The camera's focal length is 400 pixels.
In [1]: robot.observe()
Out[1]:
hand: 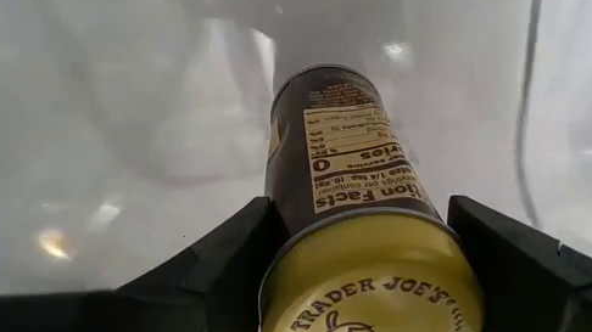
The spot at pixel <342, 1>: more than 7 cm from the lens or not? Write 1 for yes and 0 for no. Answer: 1
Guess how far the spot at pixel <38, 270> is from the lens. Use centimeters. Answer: 25.7 cm
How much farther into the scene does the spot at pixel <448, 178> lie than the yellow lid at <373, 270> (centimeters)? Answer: 15.5 cm
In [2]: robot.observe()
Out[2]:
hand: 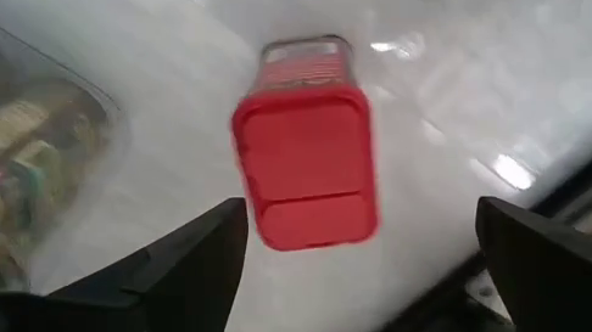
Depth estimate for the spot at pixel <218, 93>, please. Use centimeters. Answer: 21.5 cm
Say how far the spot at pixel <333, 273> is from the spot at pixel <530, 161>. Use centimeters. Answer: 15.0 cm
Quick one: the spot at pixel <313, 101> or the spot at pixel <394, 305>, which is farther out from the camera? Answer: the spot at pixel <394, 305>
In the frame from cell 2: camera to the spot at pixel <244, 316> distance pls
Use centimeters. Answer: 31.0 cm
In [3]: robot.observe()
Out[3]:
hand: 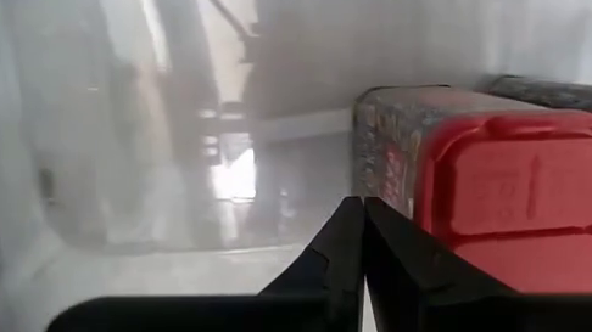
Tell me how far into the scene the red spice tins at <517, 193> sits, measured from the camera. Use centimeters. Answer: 8.7 cm
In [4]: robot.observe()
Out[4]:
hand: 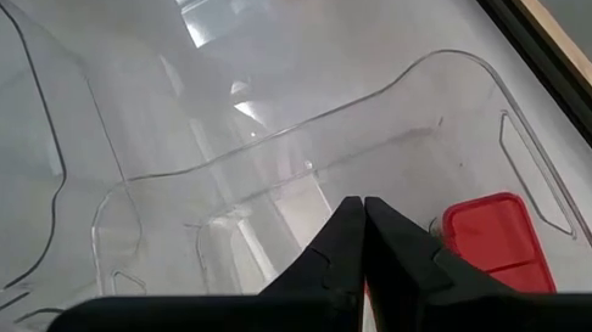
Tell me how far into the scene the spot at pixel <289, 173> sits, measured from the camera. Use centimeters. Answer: 34.0 cm
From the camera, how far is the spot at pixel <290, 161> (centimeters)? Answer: 34.2 cm
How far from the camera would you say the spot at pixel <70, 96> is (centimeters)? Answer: 40.6 cm
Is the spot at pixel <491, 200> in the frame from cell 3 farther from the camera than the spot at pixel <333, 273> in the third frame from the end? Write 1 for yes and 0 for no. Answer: 0
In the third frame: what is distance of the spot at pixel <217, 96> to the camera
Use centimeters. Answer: 15.9 cm
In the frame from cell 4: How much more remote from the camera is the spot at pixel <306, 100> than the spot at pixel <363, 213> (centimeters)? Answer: 26.0 cm
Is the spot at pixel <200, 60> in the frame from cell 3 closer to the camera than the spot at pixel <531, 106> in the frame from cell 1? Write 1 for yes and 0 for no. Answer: 1
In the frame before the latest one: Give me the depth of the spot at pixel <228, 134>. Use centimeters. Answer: 16.4 cm
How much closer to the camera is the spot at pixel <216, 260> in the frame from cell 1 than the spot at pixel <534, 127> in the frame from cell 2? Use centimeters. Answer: 14.8 cm
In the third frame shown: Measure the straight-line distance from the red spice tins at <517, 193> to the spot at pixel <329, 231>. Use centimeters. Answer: 4.5 cm
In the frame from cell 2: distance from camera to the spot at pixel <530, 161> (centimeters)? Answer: 23.0 cm
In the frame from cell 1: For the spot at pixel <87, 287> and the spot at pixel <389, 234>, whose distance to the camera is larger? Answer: the spot at pixel <87, 287>
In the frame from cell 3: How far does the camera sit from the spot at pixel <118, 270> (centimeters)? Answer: 17.8 cm
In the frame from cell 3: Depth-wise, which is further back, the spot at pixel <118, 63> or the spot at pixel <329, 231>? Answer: the spot at pixel <118, 63>
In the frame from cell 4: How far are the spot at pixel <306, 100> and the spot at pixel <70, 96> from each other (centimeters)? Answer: 24.0 cm
